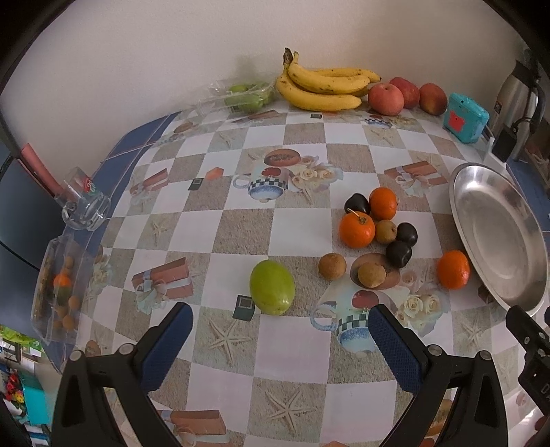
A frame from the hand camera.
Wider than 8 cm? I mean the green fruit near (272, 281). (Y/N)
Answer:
N
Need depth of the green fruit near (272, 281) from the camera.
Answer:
The green fruit near (272, 281) lies at roughly 17.0 cm from the camera.
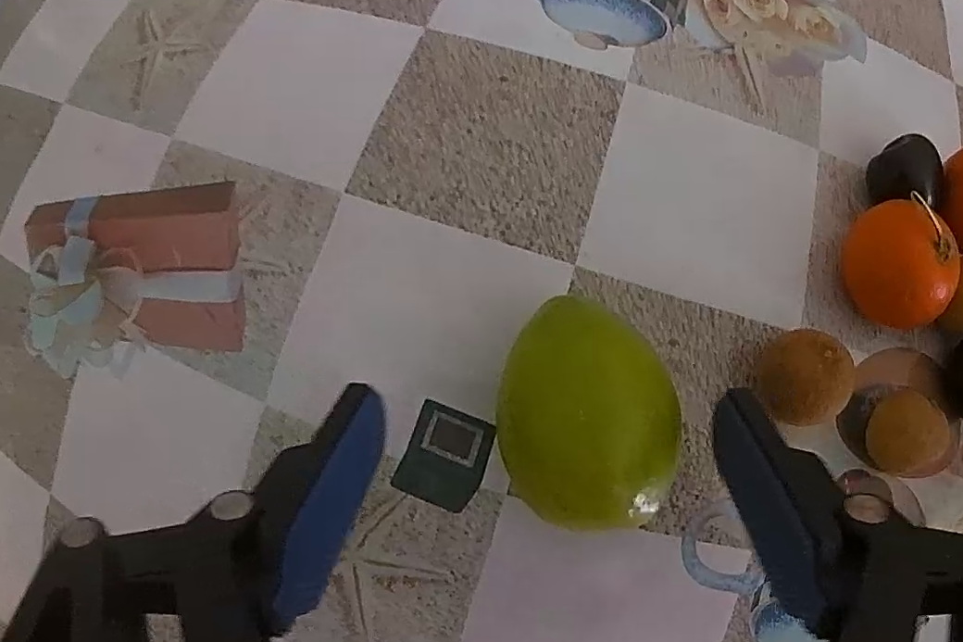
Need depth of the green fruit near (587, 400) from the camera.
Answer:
The green fruit near (587, 400) lies at roughly 10.5 cm from the camera.
